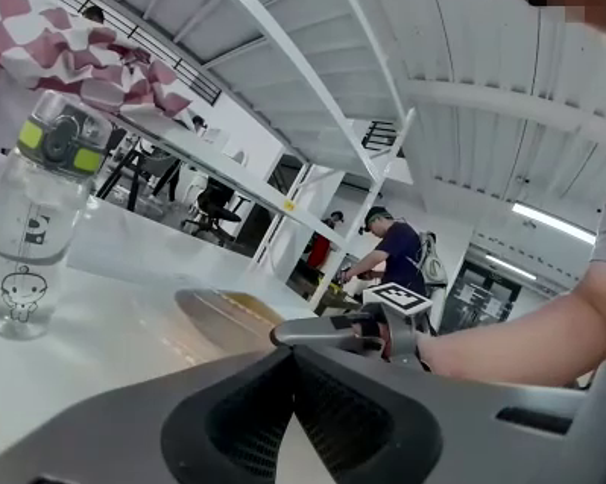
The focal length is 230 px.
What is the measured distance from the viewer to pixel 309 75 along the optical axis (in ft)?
2.19

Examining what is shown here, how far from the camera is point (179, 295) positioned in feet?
0.78

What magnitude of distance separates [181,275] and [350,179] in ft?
15.40

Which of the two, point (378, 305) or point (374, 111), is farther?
point (374, 111)

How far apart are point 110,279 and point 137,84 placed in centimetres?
40.2

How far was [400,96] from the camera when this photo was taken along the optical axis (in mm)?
2039

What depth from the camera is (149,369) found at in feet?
0.55

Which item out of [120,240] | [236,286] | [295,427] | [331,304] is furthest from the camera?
[331,304]

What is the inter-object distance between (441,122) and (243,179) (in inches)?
107.84

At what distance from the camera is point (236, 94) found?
1057 millimetres

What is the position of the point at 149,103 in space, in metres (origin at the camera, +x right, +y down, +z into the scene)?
(-0.316, -0.289, 0.377)

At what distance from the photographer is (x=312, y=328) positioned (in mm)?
216

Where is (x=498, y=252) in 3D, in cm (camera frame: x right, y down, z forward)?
(425.4, 23.9, 417.4)

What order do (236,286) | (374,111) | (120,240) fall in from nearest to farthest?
(120,240) < (236,286) < (374,111)

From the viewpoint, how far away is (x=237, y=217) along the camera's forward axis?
292.0cm

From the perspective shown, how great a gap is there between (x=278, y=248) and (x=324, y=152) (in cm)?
73.8

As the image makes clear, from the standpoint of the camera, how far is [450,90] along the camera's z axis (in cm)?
171.0

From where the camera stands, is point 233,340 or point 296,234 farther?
point 296,234

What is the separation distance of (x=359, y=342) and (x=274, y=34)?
780mm

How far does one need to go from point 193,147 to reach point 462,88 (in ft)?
7.79

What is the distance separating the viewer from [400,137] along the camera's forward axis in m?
1.30

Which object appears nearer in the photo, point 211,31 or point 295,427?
point 295,427

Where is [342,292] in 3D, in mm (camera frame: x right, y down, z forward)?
(335, 424, 1908)
